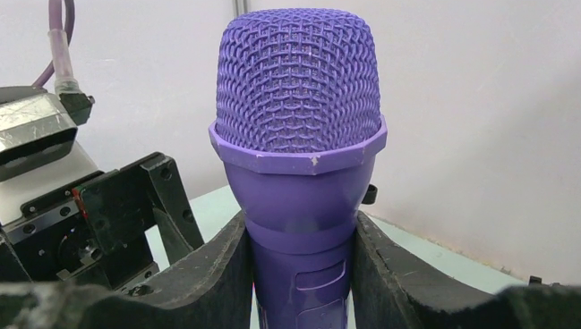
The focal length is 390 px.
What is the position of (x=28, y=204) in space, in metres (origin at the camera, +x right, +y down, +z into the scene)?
(-0.141, 0.022, 0.210)

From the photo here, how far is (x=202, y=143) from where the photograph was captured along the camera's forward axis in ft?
3.18

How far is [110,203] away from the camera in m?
0.24

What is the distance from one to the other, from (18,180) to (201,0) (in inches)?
29.93

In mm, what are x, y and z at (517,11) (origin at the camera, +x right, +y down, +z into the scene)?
(317, -213, 525)

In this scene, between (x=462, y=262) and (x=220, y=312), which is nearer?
(x=220, y=312)

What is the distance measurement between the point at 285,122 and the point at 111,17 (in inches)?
31.56

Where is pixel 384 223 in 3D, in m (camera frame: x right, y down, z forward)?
(0.193, 0.122, 0.779)

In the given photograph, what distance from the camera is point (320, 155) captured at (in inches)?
3.49

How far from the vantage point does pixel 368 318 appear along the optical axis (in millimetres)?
103

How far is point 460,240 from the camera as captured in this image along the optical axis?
692mm

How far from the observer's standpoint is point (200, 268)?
8.9cm

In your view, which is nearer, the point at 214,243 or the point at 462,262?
the point at 214,243

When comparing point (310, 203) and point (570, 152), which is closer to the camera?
point (310, 203)

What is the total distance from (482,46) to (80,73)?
2.333 feet

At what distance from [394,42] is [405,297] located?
2.214ft

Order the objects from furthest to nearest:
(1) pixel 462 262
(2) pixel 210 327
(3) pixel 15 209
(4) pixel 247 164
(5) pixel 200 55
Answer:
(5) pixel 200 55 → (1) pixel 462 262 → (3) pixel 15 209 → (4) pixel 247 164 → (2) pixel 210 327

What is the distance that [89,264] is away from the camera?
23.8cm

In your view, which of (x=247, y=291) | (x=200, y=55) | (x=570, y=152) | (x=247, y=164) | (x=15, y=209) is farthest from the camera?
(x=200, y=55)

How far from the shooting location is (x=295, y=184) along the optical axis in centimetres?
9.3

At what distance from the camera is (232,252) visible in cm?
10.1

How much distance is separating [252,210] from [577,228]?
0.62 meters

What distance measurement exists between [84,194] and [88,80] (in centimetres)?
62.3
